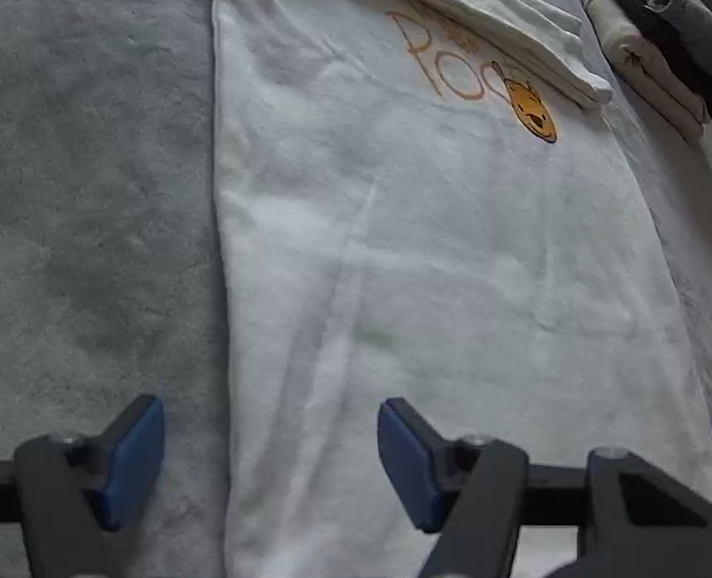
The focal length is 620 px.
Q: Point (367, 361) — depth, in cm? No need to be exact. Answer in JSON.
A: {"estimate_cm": 21}
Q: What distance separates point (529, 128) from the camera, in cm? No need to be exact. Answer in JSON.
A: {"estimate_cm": 36}
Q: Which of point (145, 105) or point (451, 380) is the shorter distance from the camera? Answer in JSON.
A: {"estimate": "point (145, 105)"}
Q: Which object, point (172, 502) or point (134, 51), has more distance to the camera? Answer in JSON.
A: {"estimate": "point (134, 51)"}
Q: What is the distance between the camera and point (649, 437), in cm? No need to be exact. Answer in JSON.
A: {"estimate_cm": 32}
